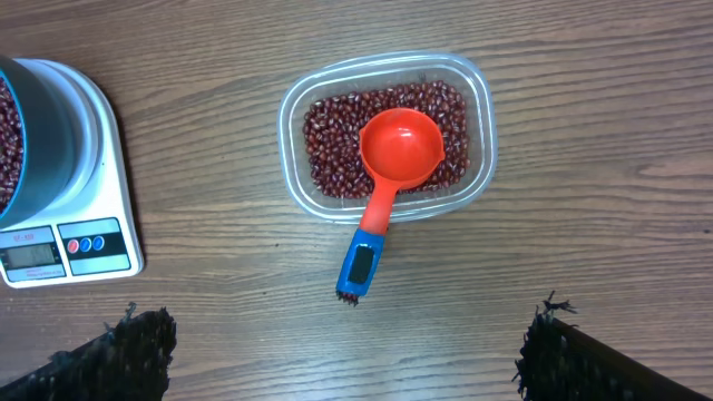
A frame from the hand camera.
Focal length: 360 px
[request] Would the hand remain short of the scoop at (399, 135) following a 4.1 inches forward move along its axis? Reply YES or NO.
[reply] YES
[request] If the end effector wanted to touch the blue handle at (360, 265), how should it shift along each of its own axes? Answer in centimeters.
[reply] right 0.4, then down 7.8, then forward 14.2
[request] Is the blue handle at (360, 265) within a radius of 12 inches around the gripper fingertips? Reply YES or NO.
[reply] YES
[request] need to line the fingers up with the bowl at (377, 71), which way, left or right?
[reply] right
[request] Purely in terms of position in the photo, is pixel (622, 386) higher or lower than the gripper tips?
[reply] lower
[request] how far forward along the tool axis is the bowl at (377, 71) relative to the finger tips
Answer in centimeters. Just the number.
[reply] 21.0
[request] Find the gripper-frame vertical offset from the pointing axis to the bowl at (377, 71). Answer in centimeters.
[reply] up 4.6
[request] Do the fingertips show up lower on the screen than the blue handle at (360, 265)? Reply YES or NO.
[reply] YES
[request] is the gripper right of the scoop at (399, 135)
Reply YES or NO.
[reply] NO
